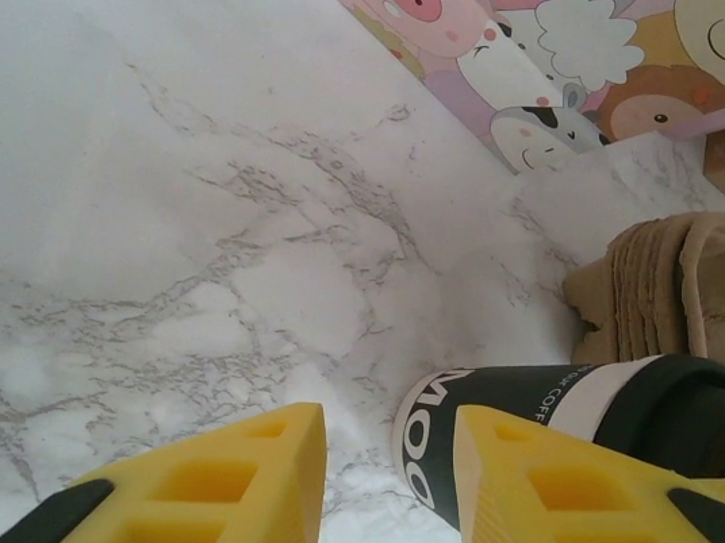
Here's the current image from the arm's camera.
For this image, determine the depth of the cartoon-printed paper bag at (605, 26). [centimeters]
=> about 18.3 centimetres
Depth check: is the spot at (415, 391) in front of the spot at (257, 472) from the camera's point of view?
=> no
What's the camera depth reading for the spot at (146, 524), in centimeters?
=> about 5.9 centimetres
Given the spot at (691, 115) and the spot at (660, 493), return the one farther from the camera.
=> the spot at (691, 115)
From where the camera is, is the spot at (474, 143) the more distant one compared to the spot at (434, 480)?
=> yes
